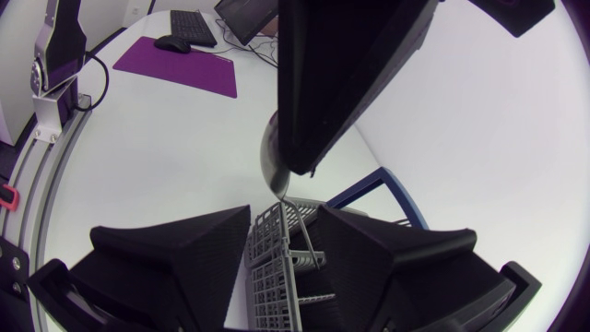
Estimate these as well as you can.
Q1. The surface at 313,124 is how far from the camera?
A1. About 0.056 m

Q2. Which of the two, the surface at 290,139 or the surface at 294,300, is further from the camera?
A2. The surface at 294,300

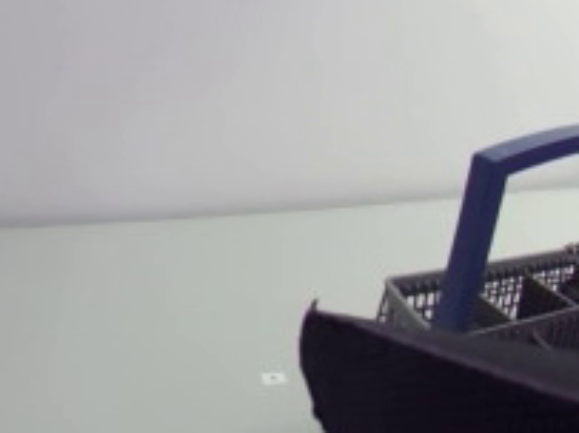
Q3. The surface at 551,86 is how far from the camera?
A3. About 0.970 m

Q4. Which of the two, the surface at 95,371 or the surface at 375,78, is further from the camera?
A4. The surface at 375,78

